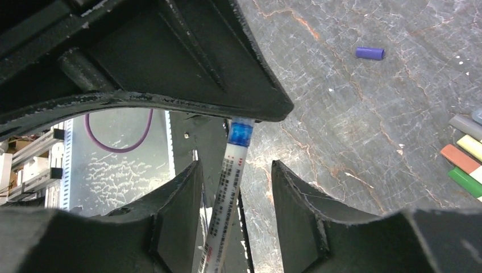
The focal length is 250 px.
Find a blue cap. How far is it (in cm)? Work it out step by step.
Location: (370, 53)
Edge pixels: (356, 52), (383, 54)
Size in the image = √((383 − 356)² + (54 − 52)²) = 27 px
Physical size ≈ 3.1 cm
Depth = focal length × physical size / size in the image = 250 × 3.1 / 27 = 28.7 cm
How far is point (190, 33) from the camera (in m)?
0.096
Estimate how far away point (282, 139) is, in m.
0.343
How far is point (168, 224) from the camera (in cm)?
7.5
